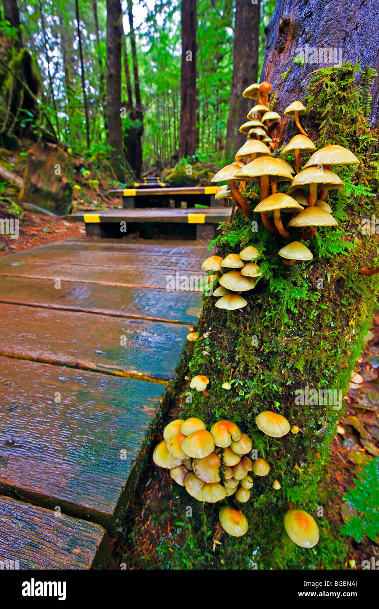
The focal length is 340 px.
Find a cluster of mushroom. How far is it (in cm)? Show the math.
Position in the image: (233, 276)
Opposite edges: (222, 308), (245, 247)
Span in pixels = sqrt((245 - 222)**2 + (308 - 247)**2) = 65 px
Actual span ~ 5.7 cm
Depth = focal length * actual span / span in pixels = 340 * 5.7 / 65 = 29.8 cm
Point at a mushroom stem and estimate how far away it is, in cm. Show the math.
Position in the image: (240, 199)
Opposite edges: (229, 179), (249, 217)
Span in pixels = sqrt((249 - 229)**2 + (217 - 179)**2) = 43 px
Actual span ~ 3.7 cm
Depth = focal length * actual span / span in pixels = 340 * 3.7 / 43 = 29.3 cm
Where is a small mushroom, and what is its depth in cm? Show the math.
Position in the image: (301, 528)
Opposite edges: (288, 510), (314, 545)
Span in pixels = sqrt((314 - 288)**2 + (545 - 510)**2) = 44 px
Actual span ~ 3.9 cm
Depth = focal length * actual span / span in pixels = 340 * 3.9 / 44 = 30.1 cm
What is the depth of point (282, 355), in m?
0.299
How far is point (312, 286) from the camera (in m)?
0.295
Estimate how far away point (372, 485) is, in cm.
37.2
